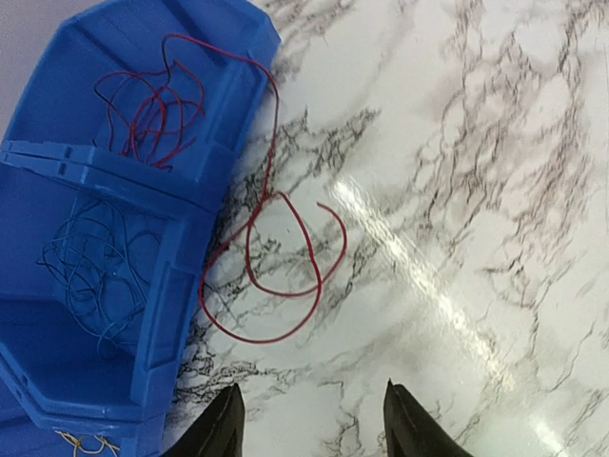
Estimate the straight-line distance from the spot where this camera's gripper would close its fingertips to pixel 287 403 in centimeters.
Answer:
12.8

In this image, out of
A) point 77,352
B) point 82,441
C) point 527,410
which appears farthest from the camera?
point 82,441

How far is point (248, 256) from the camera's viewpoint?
22.9 centimetres

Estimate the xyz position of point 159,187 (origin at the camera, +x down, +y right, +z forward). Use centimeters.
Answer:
(-2.8, -8.8, 17.1)

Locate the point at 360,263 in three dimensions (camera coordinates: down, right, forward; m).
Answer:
(0.018, 0.032, 0.206)

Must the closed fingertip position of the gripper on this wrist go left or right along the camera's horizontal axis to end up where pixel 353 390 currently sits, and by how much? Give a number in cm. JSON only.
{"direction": "right", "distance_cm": 2.7}

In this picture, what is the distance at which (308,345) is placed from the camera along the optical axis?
0.206 m

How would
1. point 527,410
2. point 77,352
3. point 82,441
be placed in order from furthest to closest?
point 82,441, point 77,352, point 527,410

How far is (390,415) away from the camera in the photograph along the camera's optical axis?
0.280 ft

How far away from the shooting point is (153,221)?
25.5cm

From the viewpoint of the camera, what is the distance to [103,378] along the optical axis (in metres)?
0.185

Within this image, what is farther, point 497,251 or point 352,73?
point 352,73

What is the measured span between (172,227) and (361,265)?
12.2 centimetres

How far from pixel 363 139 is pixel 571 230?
0.531 ft

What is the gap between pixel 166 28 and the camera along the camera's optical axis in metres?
0.217

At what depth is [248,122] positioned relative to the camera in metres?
0.223

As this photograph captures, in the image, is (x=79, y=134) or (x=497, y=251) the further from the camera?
(x=79, y=134)

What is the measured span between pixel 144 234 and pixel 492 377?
29.2 centimetres

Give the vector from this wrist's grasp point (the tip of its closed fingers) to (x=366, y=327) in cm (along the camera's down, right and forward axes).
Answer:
(0.6, 3.5, 10.5)

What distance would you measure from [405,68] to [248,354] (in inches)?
9.71

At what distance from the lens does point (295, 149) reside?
23.4 cm

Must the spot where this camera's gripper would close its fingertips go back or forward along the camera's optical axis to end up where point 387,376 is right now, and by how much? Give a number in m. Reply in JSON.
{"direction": "forward", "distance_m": 0.095}

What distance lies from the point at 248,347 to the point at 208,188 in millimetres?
114

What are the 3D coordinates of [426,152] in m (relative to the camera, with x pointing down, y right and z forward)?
(-0.056, 0.080, 0.206)

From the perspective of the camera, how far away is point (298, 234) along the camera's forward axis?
0.222 meters

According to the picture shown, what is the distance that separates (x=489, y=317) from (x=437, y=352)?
4.0 cm
